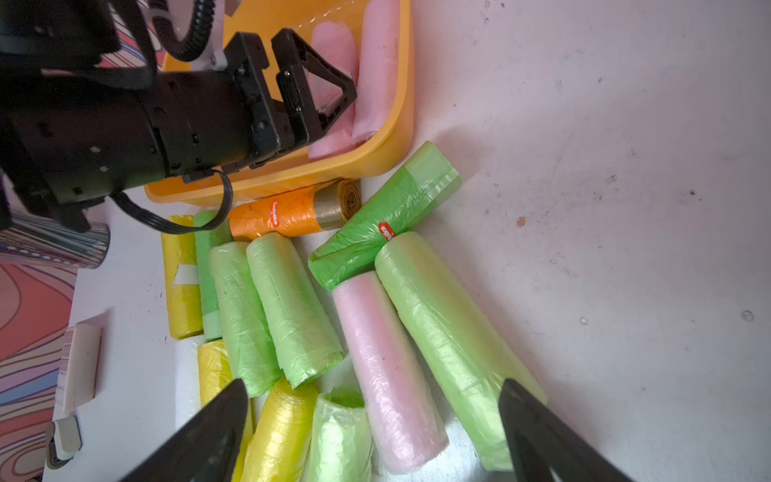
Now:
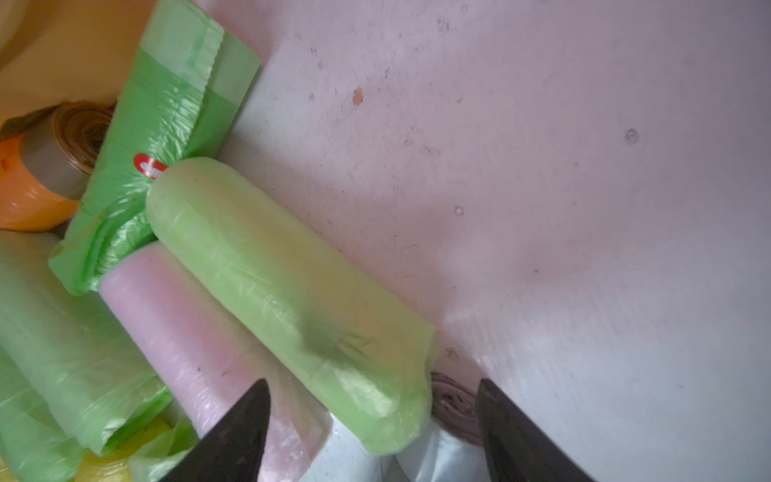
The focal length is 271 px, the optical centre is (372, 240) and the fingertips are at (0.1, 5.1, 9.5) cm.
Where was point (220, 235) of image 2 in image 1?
[424, 286]
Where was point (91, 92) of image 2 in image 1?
[356, 175]
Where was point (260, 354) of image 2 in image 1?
[416, 365]
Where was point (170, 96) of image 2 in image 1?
[413, 196]
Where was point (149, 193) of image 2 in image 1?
[384, 247]
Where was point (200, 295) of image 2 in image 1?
[390, 314]
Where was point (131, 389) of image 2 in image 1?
[323, 354]
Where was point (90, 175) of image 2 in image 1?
[346, 221]
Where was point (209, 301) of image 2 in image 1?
[395, 320]
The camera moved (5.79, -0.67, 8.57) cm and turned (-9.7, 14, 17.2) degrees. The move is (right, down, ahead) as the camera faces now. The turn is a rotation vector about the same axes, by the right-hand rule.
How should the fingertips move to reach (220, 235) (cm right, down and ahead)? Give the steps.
Match in image 1: (424, 286)
Lens distortion: small
Without the rotation = (424, 286) rotated by (9.7, -14, -17.2) degrees = (362, 233)
Shift in x = 362 - 220 = 142 px
Pixels from centre = 362 - 372 = -10 px
Depth = (focal length · move right - pixels from centre · move ahead) / shift = (271 · 5.79 - (-10) · 8.57) / 142 = (1569.09 - (-85.7)) / 142 = 1654.79 / 142 = 11.7 cm
Right of the camera = (x - centre x) · depth / focal length = (220 - 372) · 11.7 / 271 = -6.6 cm
Down from the camera = (y - centre y) · depth / focal length = (235 - 240) · 11.7 / 271 = -0.2 cm
Offset = (right, down, depth) - fingertips = (-6.6, -0.2, 11.7) - (0.1, 5.1, 9.5) = (-6.7, -5.3, 2.2) cm
Between the fingers? no
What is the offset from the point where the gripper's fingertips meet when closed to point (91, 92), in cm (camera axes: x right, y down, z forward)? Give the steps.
Match in image 1: (356, 175)
Lens distortion: small
Without the rotation = (356, 175) rotated by (9.7, -14, -17.2) degrees = (256, 138)
Shift in x = 256 - 91 = 165 px
Pixels from centre = 256 - 372 = -116 px
Depth = (focal length · move right - pixels from centre · move ahead) / shift = (271 · 5.79 - (-116) · 8.57) / 165 = (1569.09 - (-994.12)) / 165 = 2563.21 / 165 = 15.5 cm
Right of the camera ≈ -16.1 cm
Down from the camera ≈ -8.0 cm
Offset = (right, down, depth) - fingertips = (-16.1, -8.0, 15.5) - (0.1, 5.1, 9.5) = (-16.2, -13.1, 6.0) cm
Between the fingers? no
